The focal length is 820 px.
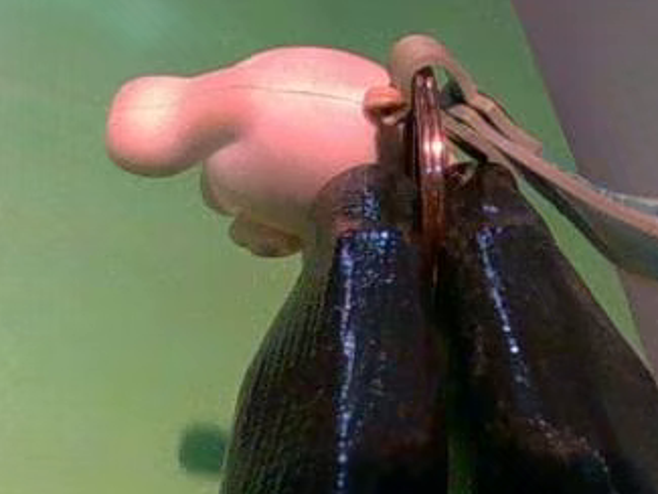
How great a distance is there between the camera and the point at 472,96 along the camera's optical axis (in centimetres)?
10.3

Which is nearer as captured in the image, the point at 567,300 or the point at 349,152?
the point at 567,300

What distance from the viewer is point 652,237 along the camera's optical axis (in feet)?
0.291

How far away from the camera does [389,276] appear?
70 millimetres

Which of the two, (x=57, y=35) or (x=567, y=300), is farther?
(x=57, y=35)

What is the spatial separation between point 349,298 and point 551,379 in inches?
0.66

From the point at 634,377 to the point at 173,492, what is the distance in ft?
0.573

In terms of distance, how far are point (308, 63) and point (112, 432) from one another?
0.488 ft

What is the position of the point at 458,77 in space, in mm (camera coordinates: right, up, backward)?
(17, 22, -104)

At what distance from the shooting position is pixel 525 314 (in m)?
0.067

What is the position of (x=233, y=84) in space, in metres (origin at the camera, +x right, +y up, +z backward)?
(-0.013, 0.022, -0.111)

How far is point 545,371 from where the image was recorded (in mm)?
63

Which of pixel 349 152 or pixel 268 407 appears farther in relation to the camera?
pixel 349 152

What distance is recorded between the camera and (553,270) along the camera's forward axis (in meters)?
0.073

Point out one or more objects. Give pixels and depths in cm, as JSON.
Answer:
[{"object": "keys", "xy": [412, 134], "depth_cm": 10.1}]

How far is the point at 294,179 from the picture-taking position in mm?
109

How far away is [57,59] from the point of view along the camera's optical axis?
0.331 meters

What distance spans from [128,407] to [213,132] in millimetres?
142
